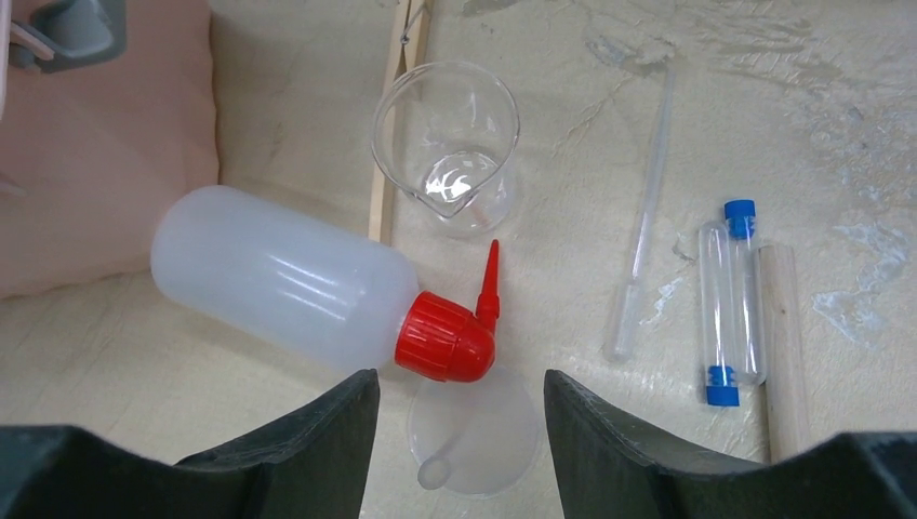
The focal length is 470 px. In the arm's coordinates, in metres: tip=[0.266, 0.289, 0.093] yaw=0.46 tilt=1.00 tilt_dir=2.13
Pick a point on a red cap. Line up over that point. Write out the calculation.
Red cap: pixel (443, 348)
Going straight down, the gripper lands at: (479, 383)
Error right in the image ≈ -0.013 m
Error up in the image ≈ 0.013 m
Image right, in the arm's axes = (cos(yaw), sin(yaw)) = (cos(0.46), sin(0.46)) = (0.896, 0.444)
Image up, in the arm's axes = (-sin(yaw), cos(yaw)) = (-0.444, 0.896)
Move = error right × image right + error up × image up = -0.013 × (0.896, 0.444) + 0.013 × (-0.444, 0.896) = (-0.017, 0.006) m
Target = tip + move = (0.266, 0.289) + (-0.017, 0.006) = (0.249, 0.295) m
Length of the move = √((-0.017)² + 0.006²) = 0.018 m
Already lined up (within 0.02 m)? 0.018 < 0.02, so yes
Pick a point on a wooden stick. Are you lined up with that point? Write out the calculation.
Wooden stick: pixel (784, 386)
Going straight down, the gripper lands at: (479, 383)
Error right in the image ≈ 0.128 m
Error up in the image ≈ -0.003 m
Image right, in the arm's axes = (cos(yaw), sin(yaw)) = (cos(0.46), sin(0.46)) = (0.896, 0.444)
Image up, in the arm's axes = (-sin(yaw), cos(yaw)) = (-0.444, 0.896)
Move = error right × image right + error up × image up = 0.128 × (0.896, 0.444) + (-0.003) × (-0.444, 0.896) = (0.116, 0.054) m
Target = tip + move = (0.266, 0.289) + (0.116, 0.054) = (0.382, 0.343) m
Length of the move = √(0.116² + 0.054²) = 0.128 m
Lined up (within 0.02 m)? 0.128 ≥ 0.02, so no
